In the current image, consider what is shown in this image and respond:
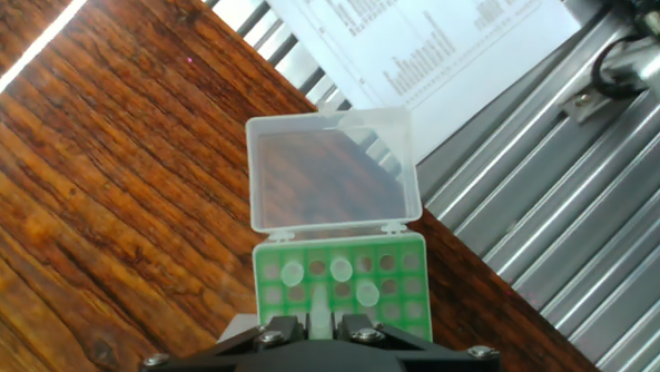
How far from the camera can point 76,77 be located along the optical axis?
1.571 feet

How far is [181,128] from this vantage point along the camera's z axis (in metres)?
0.483

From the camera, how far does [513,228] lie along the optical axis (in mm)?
497

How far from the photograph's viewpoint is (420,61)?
0.480m

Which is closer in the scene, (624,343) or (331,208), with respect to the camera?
(331,208)

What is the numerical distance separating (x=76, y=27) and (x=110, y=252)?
0.708 feet

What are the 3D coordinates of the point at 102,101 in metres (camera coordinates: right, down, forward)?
(-0.216, -0.080, 0.481)

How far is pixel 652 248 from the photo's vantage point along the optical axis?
50.1cm

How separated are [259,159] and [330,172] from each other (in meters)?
0.055

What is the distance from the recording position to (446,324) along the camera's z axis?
49.9 centimetres

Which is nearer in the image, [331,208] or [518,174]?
[331,208]

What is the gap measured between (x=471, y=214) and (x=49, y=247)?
412mm

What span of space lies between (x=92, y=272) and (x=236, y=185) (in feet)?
0.535

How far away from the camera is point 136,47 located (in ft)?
1.567

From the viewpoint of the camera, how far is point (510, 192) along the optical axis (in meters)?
0.494

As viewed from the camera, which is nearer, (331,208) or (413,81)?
(331,208)

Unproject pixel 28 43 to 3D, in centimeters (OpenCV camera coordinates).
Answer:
(-28.5, -13.4, 47.6)

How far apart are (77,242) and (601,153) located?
0.517 meters

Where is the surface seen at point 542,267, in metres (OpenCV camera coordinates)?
(0.210, 0.081, 0.499)

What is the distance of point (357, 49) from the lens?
0.479 metres

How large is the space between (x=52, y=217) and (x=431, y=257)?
14.56 inches
